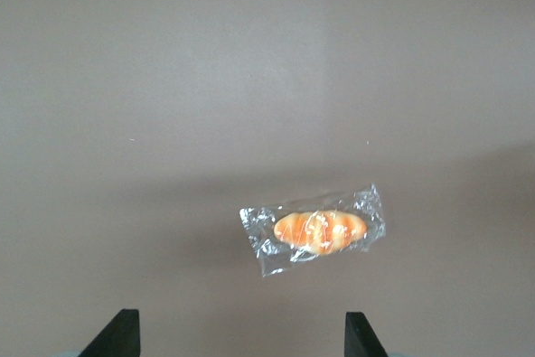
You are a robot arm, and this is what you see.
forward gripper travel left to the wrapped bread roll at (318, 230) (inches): 13.0
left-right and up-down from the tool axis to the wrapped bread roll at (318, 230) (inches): right by 3.5 and down by 2.6
